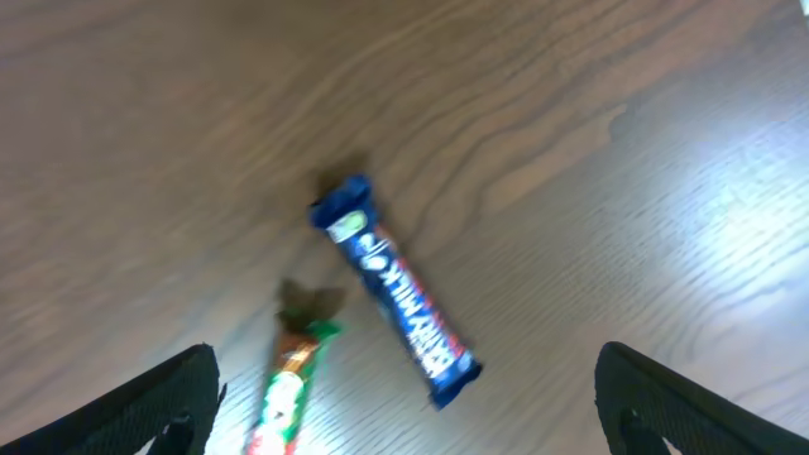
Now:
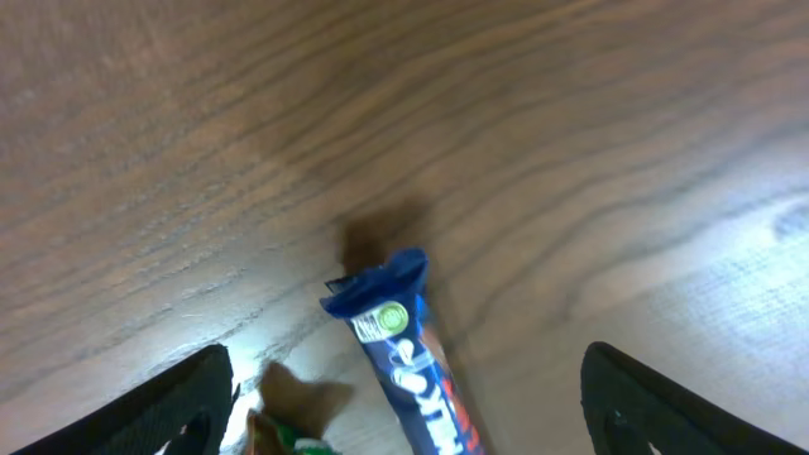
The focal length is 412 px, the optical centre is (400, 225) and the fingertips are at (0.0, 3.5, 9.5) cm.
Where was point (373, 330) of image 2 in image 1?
[342, 232]
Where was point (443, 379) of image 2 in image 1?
[397, 260]
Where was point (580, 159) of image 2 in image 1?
[460, 108]
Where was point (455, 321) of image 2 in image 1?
[403, 230]
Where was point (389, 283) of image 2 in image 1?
[351, 203]
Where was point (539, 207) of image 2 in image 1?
[440, 144]
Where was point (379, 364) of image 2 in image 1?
[351, 256]
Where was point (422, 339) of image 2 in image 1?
[377, 231]
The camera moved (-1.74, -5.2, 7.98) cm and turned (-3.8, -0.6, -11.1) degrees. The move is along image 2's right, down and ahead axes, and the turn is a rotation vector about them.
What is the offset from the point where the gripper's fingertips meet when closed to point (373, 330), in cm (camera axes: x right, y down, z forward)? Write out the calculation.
Match in image 1: (342, 232)
Lens distortion: small
With the camera's turn undone = (342, 232) rotated by (3.8, 0.6, 11.1) degrees = (349, 194)
Parallax in y = 194 − 330 = -136 px
Pixels from centre = 194 − 225 = -31 px
Depth = (focal length × move down − pixels from centre × move ahead) ÷ parallax = (412 × (-5.2) − (-31) × 7.98) ÷ (-136) = (-2142.4 − (-247.38)) ÷ (-136) = -1895.02 ÷ (-136) = 13.9 cm
Right of the camera = (x − centre x) × depth ÷ focal length = (373 − 400) × 13.9 ÷ 412 = -0.9 cm
Down from the camera = (y − centre y) × depth ÷ focal length = (330 − 225) × 13.9 ÷ 412 = 3.5 cm
Offset = (right, down, depth) − fingertips = (-0.9, 3.5, 13.9) − (0.0, 3.5, 9.5) = (-0.9, 0.0, 4.4) cm
Between the fingers? no
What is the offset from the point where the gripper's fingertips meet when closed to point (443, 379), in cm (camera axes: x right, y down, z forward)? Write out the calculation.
Match in image 1: (397, 260)
Lens distortion: small
With the camera's turn undone = (397, 260) rotated by (3.8, 0.6, 11.1) degrees = (397, 232)
Parallax in y = 232 − 379 = -147 px
Pixels from centre = 232 − 225 = 7 px
Depth = (focal length × move down − pixels from centre × move ahead) ÷ parallax = (412 × (-5.2) − 7 × 7.98) ÷ (-147) = (-2142.4 − 55.86) ÷ (-147) = -2198.26 ÷ (-147) = 15.0 cm
Right of the camera = (x − centre x) × depth ÷ focal length = (443 − 400) × 15.0 ÷ 412 = 1.6 cm
Down from the camera = (y − centre y) × depth ÷ focal length = (379 − 225) × 15.0 ÷ 412 = 5.6 cm
Offset = (right, down, depth) − fingertips = (1.6, 5.6, 15.0) − (0.0, 3.5, 9.5) = (1.6, 2.1, 5.5) cm
Between the fingers? no
